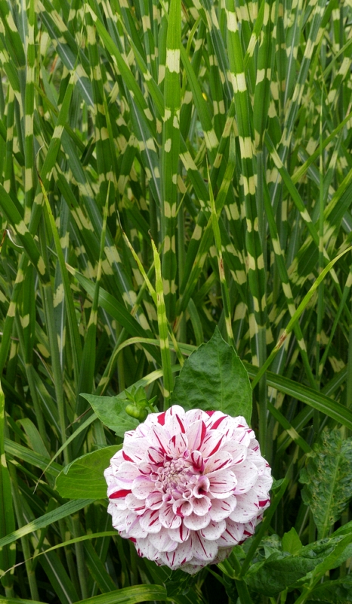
Q1. Verify: width of the green leaf @ (214,380) > 8.1 cm? Return a boolean.
A1. false

Q2. Grasp planning: width of the flower center?
A2. 2.4 cm

